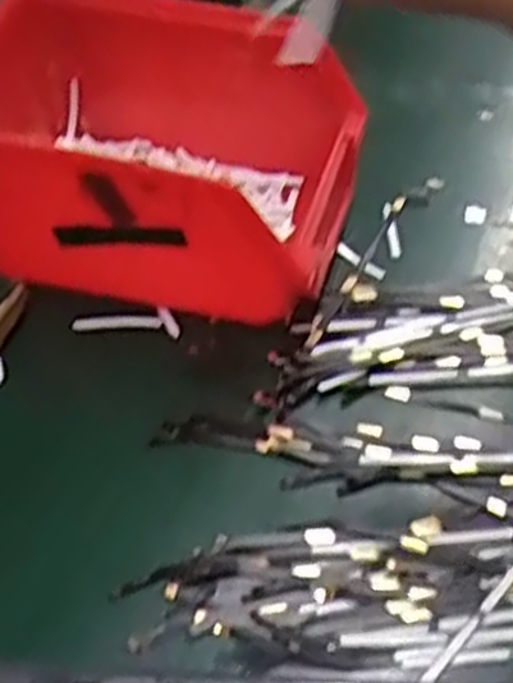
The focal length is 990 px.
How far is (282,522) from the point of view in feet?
1.027

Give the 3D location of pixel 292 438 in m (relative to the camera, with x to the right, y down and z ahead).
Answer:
(0.012, 0.033, 0.335)

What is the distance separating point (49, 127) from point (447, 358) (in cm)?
20.6

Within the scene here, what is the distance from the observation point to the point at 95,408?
0.352m

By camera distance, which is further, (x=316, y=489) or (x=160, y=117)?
(x=160, y=117)

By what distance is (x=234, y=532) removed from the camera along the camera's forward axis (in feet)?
1.031

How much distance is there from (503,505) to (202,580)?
3.90 inches

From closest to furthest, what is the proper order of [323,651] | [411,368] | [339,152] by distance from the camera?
1. [323,651]
2. [411,368]
3. [339,152]

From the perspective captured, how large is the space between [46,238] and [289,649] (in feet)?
0.576

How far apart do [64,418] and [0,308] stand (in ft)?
0.156

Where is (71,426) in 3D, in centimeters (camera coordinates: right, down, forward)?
(-6.3, 2.9, 34.9)

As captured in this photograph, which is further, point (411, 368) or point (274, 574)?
point (411, 368)

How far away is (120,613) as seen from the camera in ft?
0.969

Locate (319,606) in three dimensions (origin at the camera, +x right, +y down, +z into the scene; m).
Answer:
(0.019, 0.079, 0.292)

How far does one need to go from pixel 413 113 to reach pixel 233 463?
0.233 m

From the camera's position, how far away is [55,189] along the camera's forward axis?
345mm

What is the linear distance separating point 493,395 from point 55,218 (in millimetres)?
166

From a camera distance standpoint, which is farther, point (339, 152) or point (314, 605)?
point (339, 152)

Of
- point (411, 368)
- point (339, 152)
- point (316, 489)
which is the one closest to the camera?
point (316, 489)

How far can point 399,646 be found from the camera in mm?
283

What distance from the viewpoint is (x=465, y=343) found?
362mm

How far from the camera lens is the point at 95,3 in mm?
405

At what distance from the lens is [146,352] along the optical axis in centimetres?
37.0
